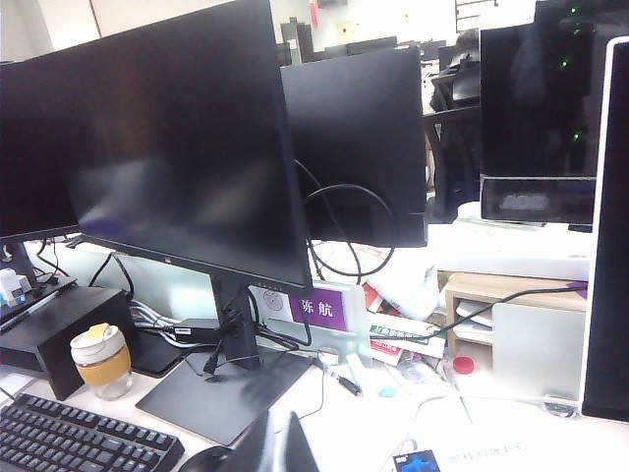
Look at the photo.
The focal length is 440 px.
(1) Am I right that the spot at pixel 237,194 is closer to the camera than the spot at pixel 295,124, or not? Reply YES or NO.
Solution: YES
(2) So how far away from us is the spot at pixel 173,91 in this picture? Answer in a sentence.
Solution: I'd say 0.548 m.
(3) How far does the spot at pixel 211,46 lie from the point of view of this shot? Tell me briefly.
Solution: About 0.484 m from the camera.
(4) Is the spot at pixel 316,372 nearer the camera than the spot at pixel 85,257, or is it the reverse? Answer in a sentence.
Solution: The nearer one is the spot at pixel 316,372.
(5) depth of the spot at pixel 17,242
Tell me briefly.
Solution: Maybe 0.897 m.
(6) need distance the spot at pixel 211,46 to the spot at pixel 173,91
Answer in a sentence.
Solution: My estimate is 0.094 m.
